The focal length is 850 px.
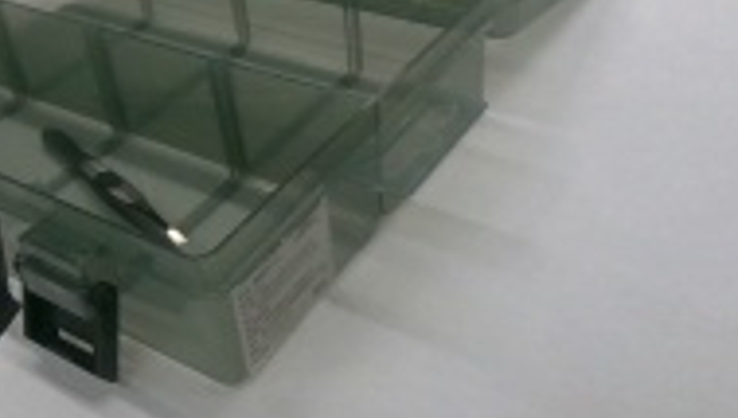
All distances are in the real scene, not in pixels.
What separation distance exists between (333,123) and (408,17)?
66mm

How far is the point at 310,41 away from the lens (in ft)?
0.953

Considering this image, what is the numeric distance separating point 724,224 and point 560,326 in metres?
0.057

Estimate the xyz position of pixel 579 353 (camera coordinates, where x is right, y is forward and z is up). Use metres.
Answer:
(0.047, 0.192, -0.032)

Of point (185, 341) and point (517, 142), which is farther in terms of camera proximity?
point (517, 142)

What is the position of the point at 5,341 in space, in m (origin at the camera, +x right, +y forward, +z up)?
(-0.087, 0.205, -0.032)

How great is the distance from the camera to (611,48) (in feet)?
0.960

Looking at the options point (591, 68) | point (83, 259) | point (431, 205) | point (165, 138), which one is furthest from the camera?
point (591, 68)

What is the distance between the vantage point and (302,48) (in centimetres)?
29.5

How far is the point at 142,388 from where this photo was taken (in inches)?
7.63

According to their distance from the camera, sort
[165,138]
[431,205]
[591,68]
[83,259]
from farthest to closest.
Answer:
1. [591,68]
2. [165,138]
3. [431,205]
4. [83,259]

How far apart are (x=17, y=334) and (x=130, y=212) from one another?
4.7 centimetres

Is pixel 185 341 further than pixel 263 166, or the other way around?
pixel 263 166

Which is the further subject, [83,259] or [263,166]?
[263,166]

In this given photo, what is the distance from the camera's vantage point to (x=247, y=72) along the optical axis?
0.725 feet

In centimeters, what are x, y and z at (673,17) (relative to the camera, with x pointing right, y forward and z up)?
(11.1, 30.7, 7.0)

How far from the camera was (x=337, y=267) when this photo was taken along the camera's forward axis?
0.706 feet

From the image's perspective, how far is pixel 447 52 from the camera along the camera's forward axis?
0.727 feet

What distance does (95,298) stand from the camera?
18.0 centimetres

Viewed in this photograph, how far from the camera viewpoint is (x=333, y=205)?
0.197 meters

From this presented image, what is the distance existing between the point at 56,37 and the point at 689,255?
0.194 meters

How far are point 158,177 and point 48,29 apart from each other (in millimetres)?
60
